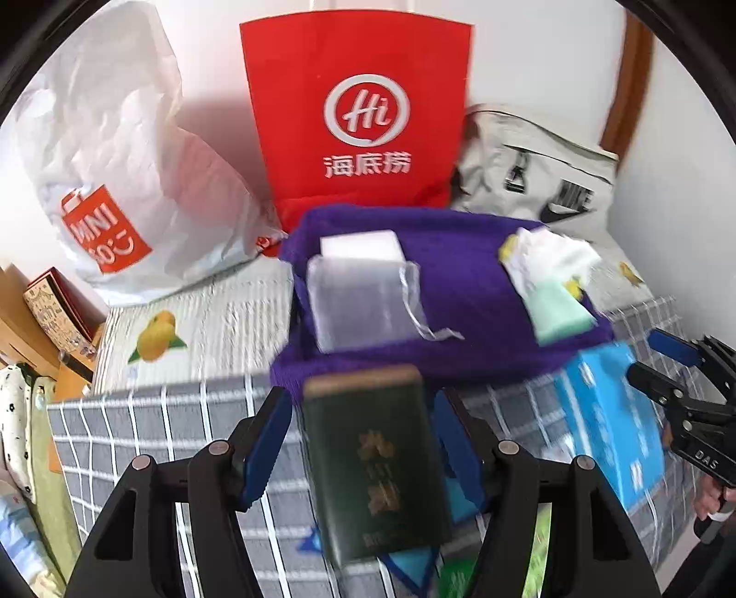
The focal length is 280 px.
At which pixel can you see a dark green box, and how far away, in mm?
[373, 460], 149 mm

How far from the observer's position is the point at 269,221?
34.0 centimetres

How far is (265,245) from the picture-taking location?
327mm

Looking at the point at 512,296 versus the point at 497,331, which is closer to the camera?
the point at 497,331

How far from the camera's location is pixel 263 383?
221 millimetres

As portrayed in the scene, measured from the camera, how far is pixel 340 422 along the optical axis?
0.529ft

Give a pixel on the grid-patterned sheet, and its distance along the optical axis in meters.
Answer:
(137, 423), 0.188 meters

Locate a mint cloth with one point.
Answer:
(558, 306)

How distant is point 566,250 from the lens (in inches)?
9.29

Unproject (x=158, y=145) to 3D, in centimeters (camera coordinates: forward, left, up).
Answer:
(14.5, 16.0, 13.6)

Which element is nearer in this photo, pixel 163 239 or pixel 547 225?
pixel 163 239

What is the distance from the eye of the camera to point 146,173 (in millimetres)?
151

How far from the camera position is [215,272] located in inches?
11.34

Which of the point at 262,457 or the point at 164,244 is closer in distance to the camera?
the point at 262,457

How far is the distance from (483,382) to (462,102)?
0.955ft

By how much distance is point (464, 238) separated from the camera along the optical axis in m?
0.335

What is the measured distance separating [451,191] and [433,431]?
1.195 feet

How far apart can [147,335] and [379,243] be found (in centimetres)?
28.5

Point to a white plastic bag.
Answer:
(114,160)

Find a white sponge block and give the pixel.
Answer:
[361, 244]

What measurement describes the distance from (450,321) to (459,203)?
22.7cm

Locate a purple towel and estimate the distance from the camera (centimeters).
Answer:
(464, 294), 28.9 centimeters

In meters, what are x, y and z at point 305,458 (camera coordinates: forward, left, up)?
(0.198, 0.045, -0.108)
